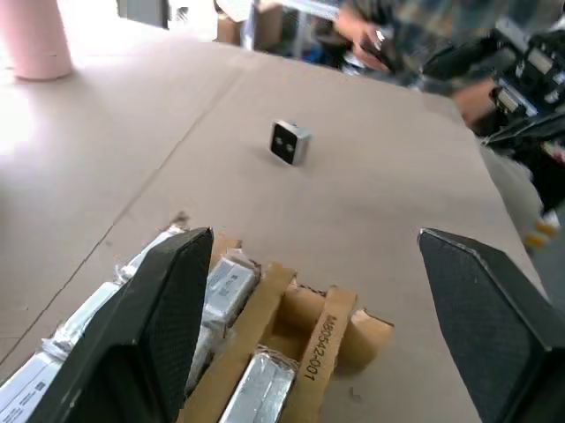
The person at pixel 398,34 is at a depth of 38.5 in.
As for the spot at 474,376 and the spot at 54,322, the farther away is the spot at 54,322.
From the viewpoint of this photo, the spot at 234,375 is 7.0 in away.
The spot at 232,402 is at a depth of 6.5 in.
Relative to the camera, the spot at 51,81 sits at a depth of 17.8 in.
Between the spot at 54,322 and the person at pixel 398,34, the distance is 41.9 in.
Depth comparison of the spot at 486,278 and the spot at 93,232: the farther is the spot at 93,232.
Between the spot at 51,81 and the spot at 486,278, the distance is 21.5 in.
